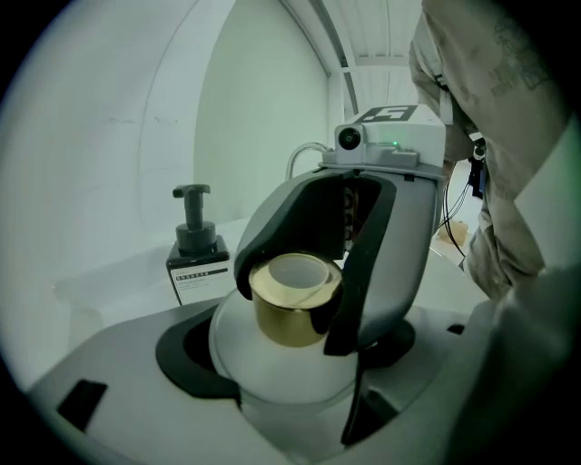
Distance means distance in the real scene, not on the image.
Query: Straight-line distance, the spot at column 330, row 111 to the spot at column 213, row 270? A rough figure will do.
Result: Around 2010mm
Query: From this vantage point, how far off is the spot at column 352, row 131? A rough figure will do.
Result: Around 103mm
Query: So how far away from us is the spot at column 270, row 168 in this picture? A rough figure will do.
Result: Around 613mm
